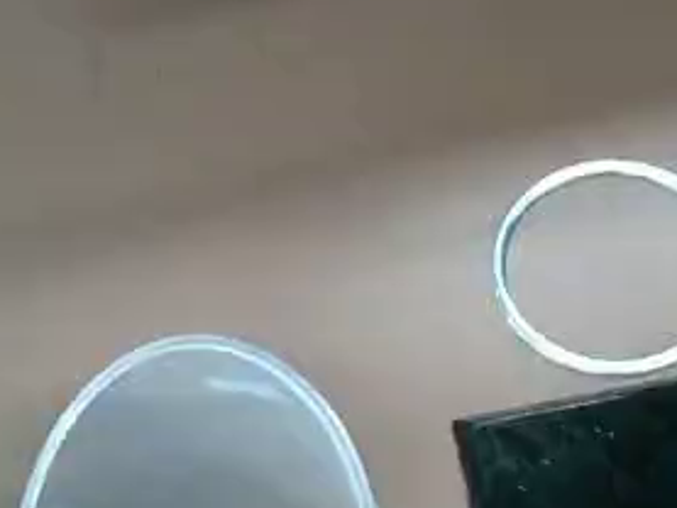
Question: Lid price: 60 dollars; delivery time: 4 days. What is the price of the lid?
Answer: 60 dollars

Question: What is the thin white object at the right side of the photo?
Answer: It is a thin white ring, or the rim of a round see-through item.

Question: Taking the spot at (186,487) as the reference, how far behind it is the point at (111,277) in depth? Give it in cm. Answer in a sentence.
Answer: Subtracting the depth of the spot at (186,487) from that of the point at (111,277) gives 52.6 centimetres.

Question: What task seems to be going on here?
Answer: Unclear; possibly handling round items on a table

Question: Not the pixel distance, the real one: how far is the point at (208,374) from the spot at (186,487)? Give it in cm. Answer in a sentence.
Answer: As the crow flies, the point at (208,374) to the spot at (186,487) is 2.9 centimetres.

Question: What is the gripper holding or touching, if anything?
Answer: No gripper fingers can be clearly made out, so nothing can be seen being held.

